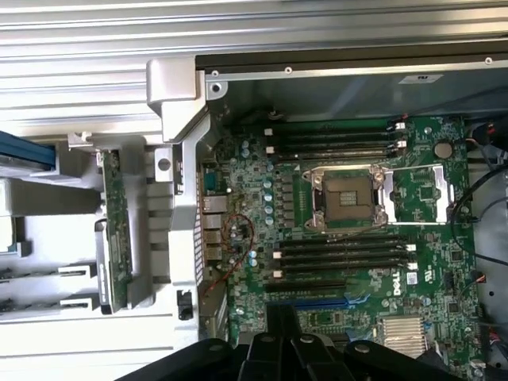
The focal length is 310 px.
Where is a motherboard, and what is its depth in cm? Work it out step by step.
Pixel: (327, 213)
Edge pixels: (336, 120), (343, 345)
Size in pixels = √((343 - 336)² + (345 - 120)²) = 225 px
Actual size ≈ 25.6 cm
Distance = focal length · actual size / size in pixels = 310 · 25.6 / 225 = 35.3 cm
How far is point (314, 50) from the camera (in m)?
0.213
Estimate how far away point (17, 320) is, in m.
0.375
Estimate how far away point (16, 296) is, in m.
0.365
